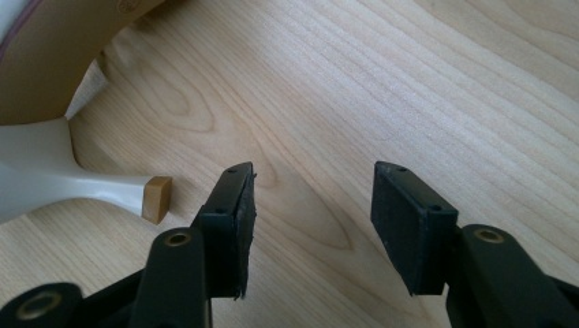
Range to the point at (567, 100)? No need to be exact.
The camera is 12 centimeters from the point at (567, 100).
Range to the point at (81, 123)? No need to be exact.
The camera is 13 centimeters from the point at (81, 123).
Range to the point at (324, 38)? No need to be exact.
The camera is 13 centimeters from the point at (324, 38).
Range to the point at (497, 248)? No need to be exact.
The camera is 6 centimeters from the point at (497, 248).
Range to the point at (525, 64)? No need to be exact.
The camera is 12 centimeters from the point at (525, 64).
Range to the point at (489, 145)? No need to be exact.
The camera is 12 centimeters from the point at (489, 145).
